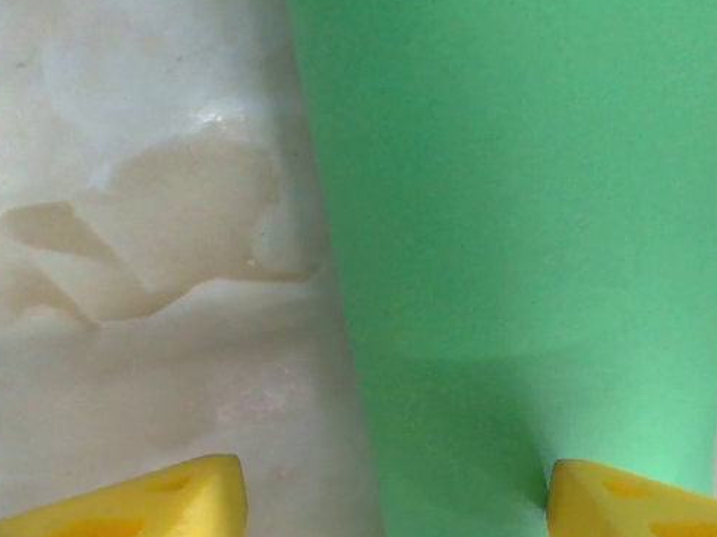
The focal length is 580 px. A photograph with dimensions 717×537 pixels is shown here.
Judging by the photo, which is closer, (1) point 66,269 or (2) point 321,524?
(1) point 66,269

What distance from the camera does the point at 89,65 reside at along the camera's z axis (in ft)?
0.273

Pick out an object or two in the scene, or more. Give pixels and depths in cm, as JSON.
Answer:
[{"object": "paper", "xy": [521, 212], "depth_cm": 9.2}]

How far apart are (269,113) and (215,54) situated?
12 millimetres

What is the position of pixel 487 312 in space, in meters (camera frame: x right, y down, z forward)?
(0.022, 0.008, 0.098)

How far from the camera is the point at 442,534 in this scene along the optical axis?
11.7cm

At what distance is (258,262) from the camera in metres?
0.100

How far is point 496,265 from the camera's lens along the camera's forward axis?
95 millimetres

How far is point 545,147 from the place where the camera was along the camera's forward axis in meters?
0.089

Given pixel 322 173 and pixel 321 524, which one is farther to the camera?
pixel 321 524

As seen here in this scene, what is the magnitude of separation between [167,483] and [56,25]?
65 millimetres

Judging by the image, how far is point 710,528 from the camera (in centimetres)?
6.8

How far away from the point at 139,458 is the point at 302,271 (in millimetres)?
43

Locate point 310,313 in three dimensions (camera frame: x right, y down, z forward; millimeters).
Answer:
(-9, 8, 107)

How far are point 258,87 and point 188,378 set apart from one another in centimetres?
5.1

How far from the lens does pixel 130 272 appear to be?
0.093 m

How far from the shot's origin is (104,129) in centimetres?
8.6

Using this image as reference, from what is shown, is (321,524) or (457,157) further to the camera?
(321,524)
